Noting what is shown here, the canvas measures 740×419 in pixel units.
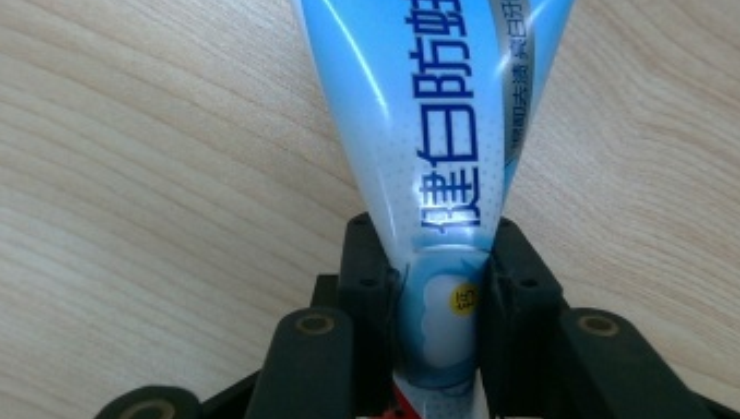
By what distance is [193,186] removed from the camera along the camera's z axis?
139 millimetres

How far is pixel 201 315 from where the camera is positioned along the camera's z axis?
0.144 m

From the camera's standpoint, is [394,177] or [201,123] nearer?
[394,177]

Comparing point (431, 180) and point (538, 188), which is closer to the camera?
point (431, 180)

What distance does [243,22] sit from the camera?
134 millimetres

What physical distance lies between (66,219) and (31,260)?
0.017 metres

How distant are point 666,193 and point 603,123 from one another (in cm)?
3.0

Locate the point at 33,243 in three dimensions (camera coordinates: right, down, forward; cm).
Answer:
(-9.8, 1.0, 14.0)

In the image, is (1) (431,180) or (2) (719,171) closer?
(1) (431,180)

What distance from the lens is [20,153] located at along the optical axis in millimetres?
137

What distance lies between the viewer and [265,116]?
0.451ft

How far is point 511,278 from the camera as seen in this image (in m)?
0.077

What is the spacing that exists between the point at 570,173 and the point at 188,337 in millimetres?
126

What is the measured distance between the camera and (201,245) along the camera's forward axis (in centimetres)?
14.1

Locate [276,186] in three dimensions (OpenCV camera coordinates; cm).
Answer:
(-2.7, -0.7, 14.0)

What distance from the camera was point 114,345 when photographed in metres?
0.144

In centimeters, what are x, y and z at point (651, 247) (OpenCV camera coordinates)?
(8.8, 1.2, 14.4)

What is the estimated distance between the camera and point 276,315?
0.474ft

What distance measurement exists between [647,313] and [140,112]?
0.542ft

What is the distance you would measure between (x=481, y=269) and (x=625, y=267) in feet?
0.280

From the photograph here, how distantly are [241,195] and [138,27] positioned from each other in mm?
54
